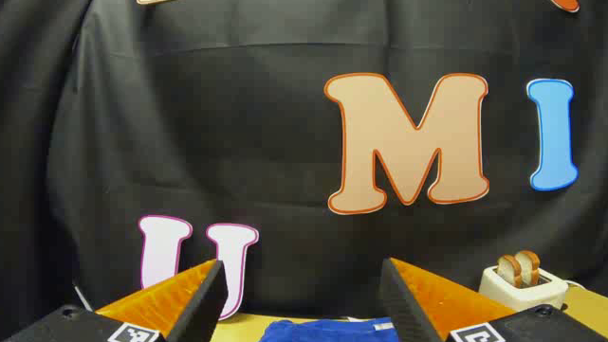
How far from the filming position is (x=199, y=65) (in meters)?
0.602

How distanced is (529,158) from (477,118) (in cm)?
17.5

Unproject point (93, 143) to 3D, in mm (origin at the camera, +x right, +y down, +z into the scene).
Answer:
(-523, -57, 622)

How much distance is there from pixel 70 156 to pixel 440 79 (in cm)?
91.0

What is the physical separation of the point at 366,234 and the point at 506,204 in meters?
0.321

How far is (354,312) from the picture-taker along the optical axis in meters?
0.646

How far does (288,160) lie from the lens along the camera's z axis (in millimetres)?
607

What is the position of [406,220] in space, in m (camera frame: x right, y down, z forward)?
(0.213, 0.122, 0.607)

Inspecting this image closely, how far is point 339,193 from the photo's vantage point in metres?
0.600

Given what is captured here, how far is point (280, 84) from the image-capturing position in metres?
0.595

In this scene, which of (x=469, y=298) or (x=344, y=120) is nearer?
(x=469, y=298)

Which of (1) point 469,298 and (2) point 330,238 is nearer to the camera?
(1) point 469,298

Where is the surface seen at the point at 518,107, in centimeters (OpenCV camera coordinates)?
(49.5, -14.6, 55.8)

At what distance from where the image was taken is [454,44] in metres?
0.566

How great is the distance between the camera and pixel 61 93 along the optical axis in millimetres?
589

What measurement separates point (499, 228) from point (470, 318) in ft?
1.987

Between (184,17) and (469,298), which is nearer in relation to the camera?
(469,298)

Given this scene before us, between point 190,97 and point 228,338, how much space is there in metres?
0.594

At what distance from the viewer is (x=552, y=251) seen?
0.499 m

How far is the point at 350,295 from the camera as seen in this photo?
642mm

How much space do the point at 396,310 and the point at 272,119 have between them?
0.528 metres
